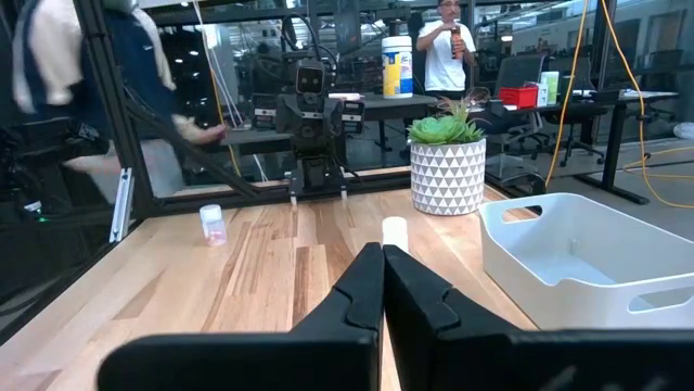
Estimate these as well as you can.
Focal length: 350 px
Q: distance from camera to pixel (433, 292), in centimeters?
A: 7.2 cm
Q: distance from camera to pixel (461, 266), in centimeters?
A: 46.3 cm
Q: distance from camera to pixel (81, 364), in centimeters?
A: 34.3 cm
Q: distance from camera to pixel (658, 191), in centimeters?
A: 298.5 cm
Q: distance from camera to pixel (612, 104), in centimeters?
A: 301.0 cm
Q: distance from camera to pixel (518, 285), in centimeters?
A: 36.2 cm
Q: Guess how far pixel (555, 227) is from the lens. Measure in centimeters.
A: 46.2 cm
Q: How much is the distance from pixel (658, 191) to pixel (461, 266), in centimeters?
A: 355.0 cm
